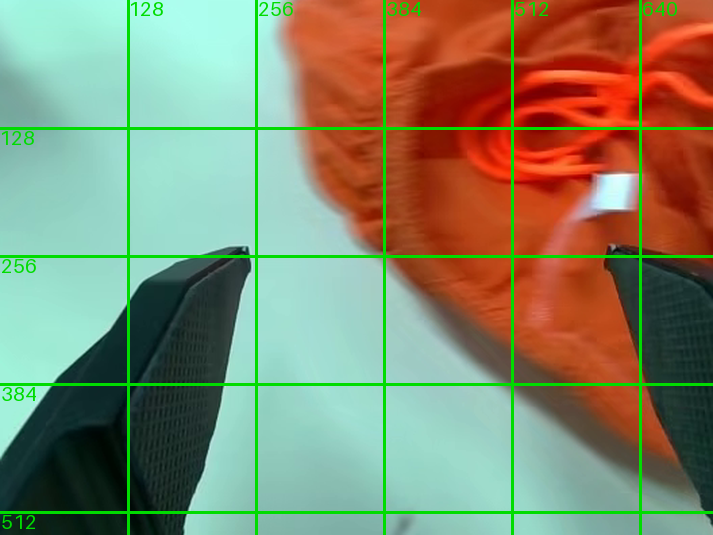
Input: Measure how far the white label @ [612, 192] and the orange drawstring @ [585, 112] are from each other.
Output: 3 cm.
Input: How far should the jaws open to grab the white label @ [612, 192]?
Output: 2 cm.
